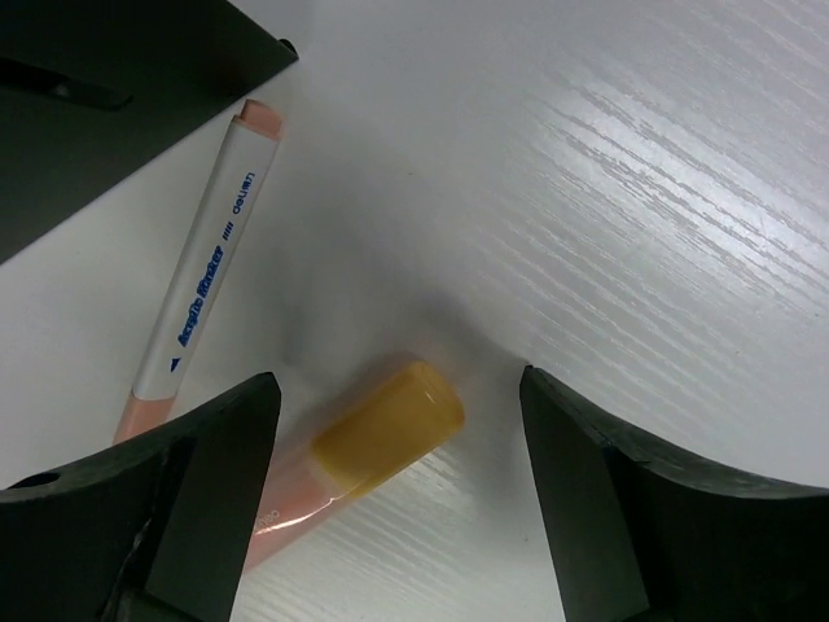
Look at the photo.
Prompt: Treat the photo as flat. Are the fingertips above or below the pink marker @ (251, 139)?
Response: Below

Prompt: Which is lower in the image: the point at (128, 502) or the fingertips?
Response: The point at (128, 502)

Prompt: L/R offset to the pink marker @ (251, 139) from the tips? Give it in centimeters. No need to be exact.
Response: Left 4 cm

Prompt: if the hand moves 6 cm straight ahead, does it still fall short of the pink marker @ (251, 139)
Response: No

